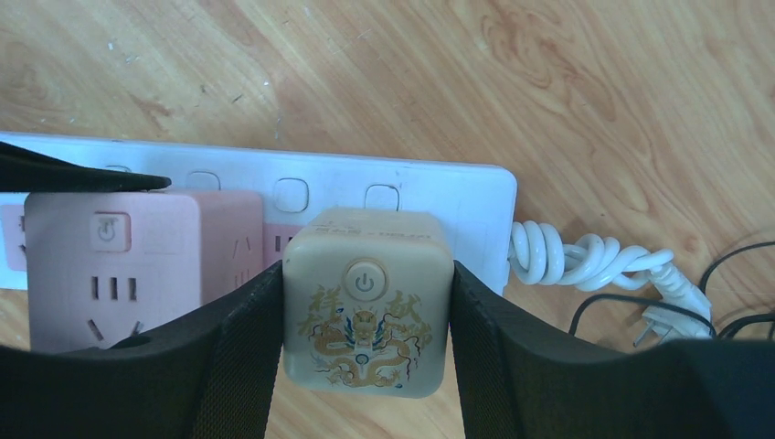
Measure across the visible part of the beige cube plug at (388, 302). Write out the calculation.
Physical span ≈ 5.2 cm
Endpoints: (285, 294), (447, 307)
Span in the image = √((447 - 285)² + (307 - 294)²) = 163 px
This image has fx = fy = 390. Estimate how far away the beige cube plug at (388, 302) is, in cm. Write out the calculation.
Distance = focal length · physical span / span in the image = 390 · 5.2 / 163 = 12.4 cm
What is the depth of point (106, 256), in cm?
12.4
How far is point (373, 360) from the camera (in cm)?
12.6
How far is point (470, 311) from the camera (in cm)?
10.5
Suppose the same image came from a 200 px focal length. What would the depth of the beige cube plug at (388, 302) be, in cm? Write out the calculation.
Distance = focal length · physical span / span in the image = 200 · 5.2 / 163 = 6.4 cm
